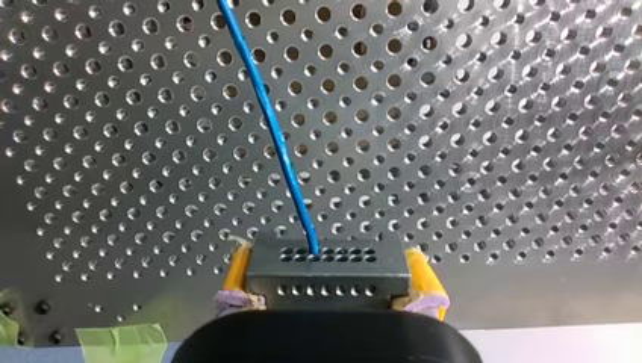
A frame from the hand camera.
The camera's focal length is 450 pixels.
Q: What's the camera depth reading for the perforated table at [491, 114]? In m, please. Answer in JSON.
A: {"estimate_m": 0.284}
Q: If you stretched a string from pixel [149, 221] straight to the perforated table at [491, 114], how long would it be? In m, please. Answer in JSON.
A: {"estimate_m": 0.240}
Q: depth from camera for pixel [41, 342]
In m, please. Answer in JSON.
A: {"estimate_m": 0.370}
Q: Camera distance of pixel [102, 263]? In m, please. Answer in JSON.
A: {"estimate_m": 0.336}
